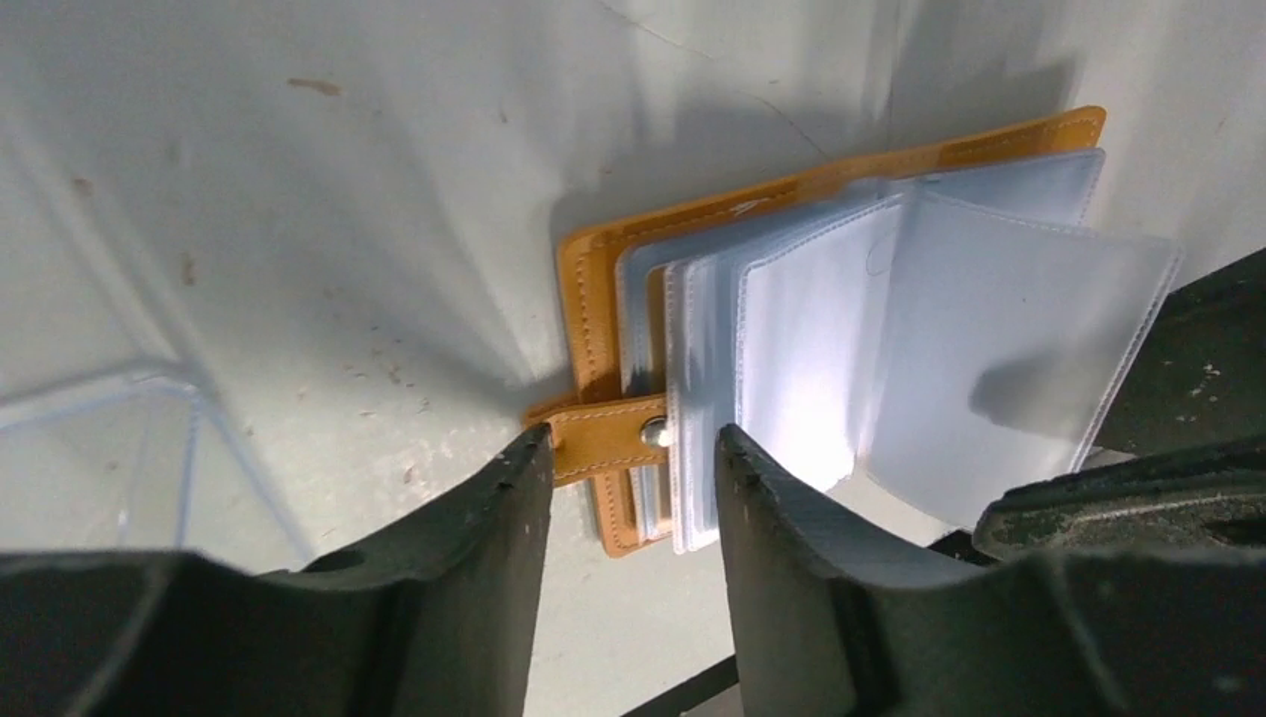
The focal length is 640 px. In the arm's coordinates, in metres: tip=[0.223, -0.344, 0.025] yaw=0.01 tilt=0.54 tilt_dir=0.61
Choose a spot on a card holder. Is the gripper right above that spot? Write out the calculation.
Card holder: pixel (599, 448)
Spot straight below the gripper: (619, 425)
Offset right in the image ≈ -0.004 m
Offset up in the image ≈ -0.008 m
Image right, in the arm's axes = (cos(yaw), sin(yaw)) = (cos(0.01), sin(0.01)) = (1.000, 0.010)
Image up, in the arm's axes = (-sin(yaw), cos(yaw)) = (-0.010, 1.000)
Move = offset right · image right + offset up · image up = -0.004 · (1.000, 0.010) + (-0.008) · (-0.010, 1.000) = (-0.004, -0.008) m
Goal = tip + move = (0.223, -0.344) + (-0.004, -0.008) = (0.219, -0.352) m
Length of the move = √((-0.004)² + (-0.008)²) = 0.009 m
Lined up (within 0.02 m)? 0.009 < 0.02, so yes
